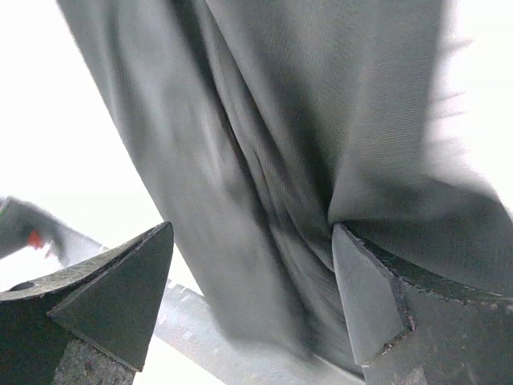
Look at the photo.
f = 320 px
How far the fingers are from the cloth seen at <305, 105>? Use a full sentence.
The separation between the fingertips and the cloth seen at <305, 105> measures 6.1 cm.

